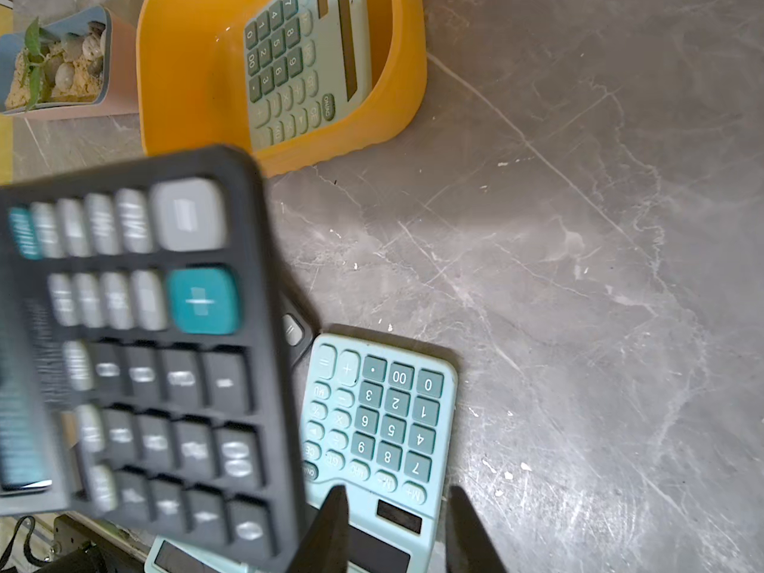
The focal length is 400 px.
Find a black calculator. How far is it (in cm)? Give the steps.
Pixel: (99, 277)
Endpoints: (89, 170), (151, 531)
Size in pixels = √((151 - 89)² + (531 - 170)²) = 366 px
Physical size ≈ 11.5 cm
Depth = focal length · physical size / size in pixels = 400 · 11.5 / 366 = 12.6 cm
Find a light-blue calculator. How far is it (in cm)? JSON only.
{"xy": [378, 406], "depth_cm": 28.5}
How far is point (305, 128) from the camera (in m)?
0.306
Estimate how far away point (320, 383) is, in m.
0.309
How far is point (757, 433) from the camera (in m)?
0.204
